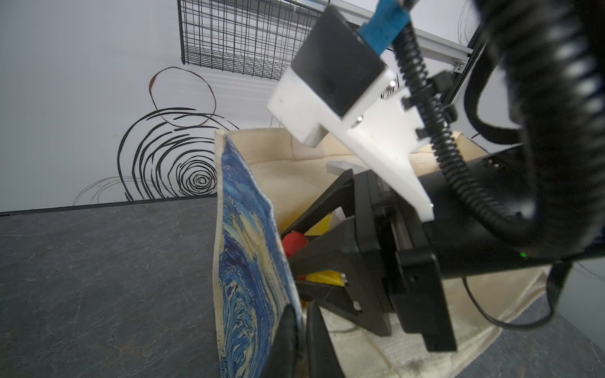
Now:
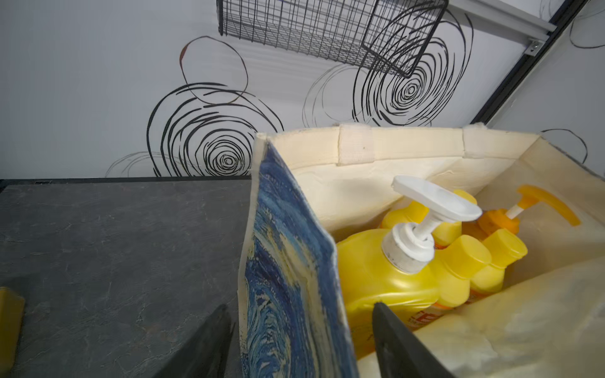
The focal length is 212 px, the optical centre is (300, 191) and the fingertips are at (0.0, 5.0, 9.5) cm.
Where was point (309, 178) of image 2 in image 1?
[268, 171]
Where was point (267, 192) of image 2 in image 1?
[229, 181]
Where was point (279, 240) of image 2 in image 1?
[240, 221]
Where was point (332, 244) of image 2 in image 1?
[270, 204]
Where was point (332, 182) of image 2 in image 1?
[289, 175]
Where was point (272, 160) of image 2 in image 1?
[230, 150]
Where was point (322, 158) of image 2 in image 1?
[278, 154]
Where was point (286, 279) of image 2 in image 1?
[248, 256]
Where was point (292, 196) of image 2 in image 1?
[244, 176]
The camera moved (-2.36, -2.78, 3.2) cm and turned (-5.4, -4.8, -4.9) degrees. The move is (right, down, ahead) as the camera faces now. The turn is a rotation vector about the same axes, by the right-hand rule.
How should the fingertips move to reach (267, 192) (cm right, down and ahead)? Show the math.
Match in image 1: (229, 181)
Lens distortion: small
With the camera's turn undone = (229, 181) rotated by (5.4, 4.8, 4.9) degrees = (250, 156)
Parallax in y = 156 - 192 = -36 px
Pixels from centre = 156 - 191 = -35 px
Depth = (focal length * move down - pixels from centre * move ahead) / parallax = (212 * (-2.78) - (-35) * 3.2) / (-36) = (-589.36 - (-112)) / (-36) = -477.36 / (-36) = 13.3 cm
Right of the camera = (x - centre x) * depth / focal length = (267 - 300) * 13.3 / 212 = -2.1 cm
Down from the camera = (y - centre y) * depth / focal length = (192 - 191) * 13.3 / 212 = 0.1 cm
Offset = (right, down, depth) - fingertips = (-2.1, 0.1, 13.3) - (0.0, 5.0, 9.5) = (-2.1, -4.9, 3.8) cm
If I closed now, would that point be between the fingertips? no
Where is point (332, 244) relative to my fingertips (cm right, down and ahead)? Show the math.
Match in image 1: (270, 204)
Lens distortion: small
With the camera's turn undone = (270, 204) rotated by (5.4, 4.8, 4.9) degrees = (288, 182)
Parallax in y = 182 - 244 = -62 px
Pixels from centre = 182 - 191 = -9 px
Depth = (focal length * move down - pixels from centre * move ahead) / parallax = (212 * (-2.78) - (-9) * 3.2) / (-62) = (-589.36 - (-28.8)) / (-62) = -560.56 / (-62) = 9.0 cm
Right of the camera ~ 1.4 cm
Down from the camera ~ 2.1 cm
Offset = (right, down, depth) - fingertips = (1.4, 2.1, 9.0) - (0.0, 5.0, 9.5) = (1.4, -2.9, -0.5) cm
If I closed now, would that point be between the fingertips? no
